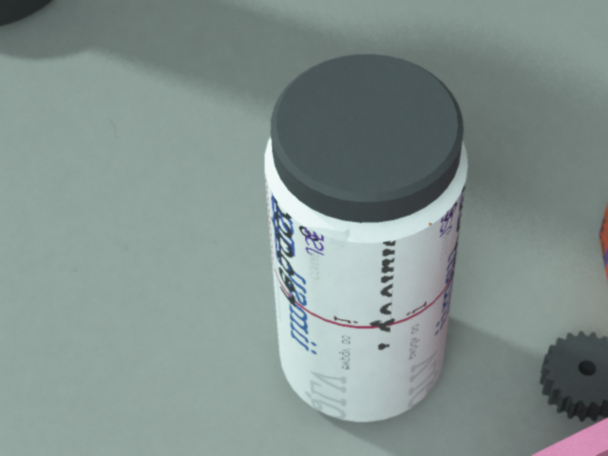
How far away does the gear @ (578, 375) sit from the point where this was shot in metres? Round it.
0.51
How far is the jar @ (364, 232) from the gear @ (578, 375) in metres? Round it.
0.15
What's the depth to the jar @ (364, 232) in metres? Round it.
0.41
Is distance camera to the surface at (403, 248) smaller than 0.7m?
yes
Based on this photo, what's the distance between the surface at (403, 248) and the surface at (365, 294) in metres? Round it.
0.03
the depth at the surface at (424, 57) in metres? Round it.
0.63
please estimate depth for the surface at (344, 383)
Give it in metres. Round it.
0.48
